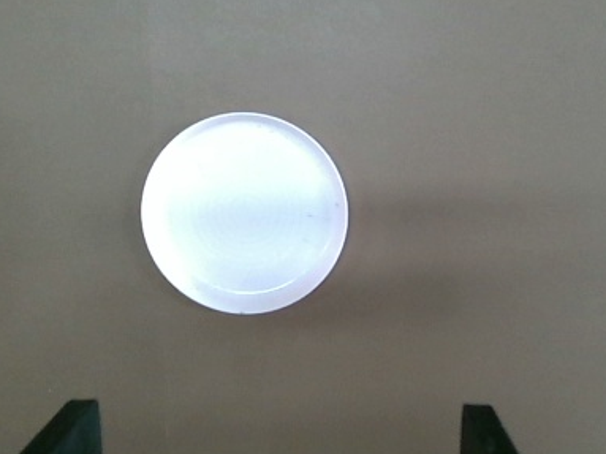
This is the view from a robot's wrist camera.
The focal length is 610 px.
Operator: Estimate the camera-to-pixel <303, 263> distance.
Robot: Around 576 mm
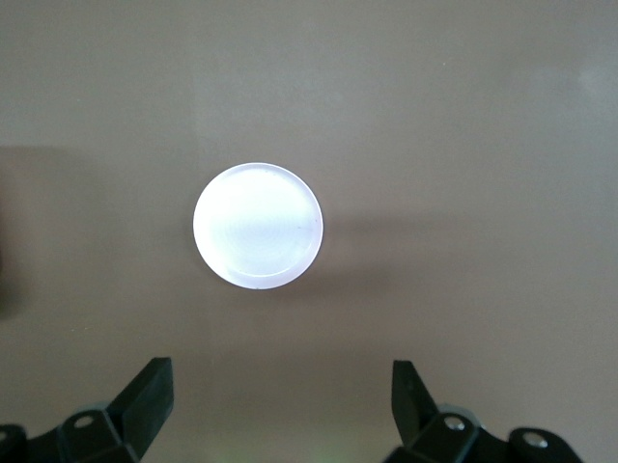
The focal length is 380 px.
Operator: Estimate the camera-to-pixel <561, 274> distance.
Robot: Around 585 mm
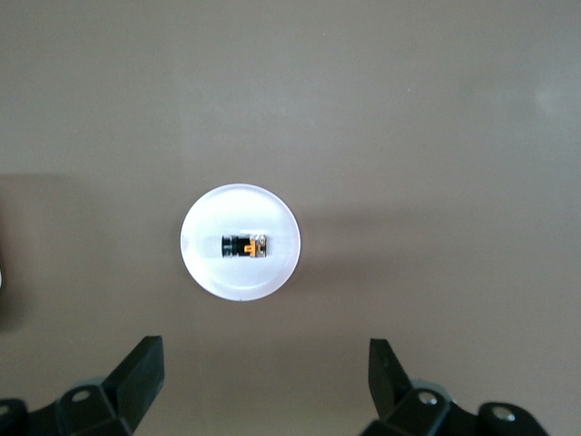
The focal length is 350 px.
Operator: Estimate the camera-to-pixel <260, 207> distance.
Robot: Around 550 mm
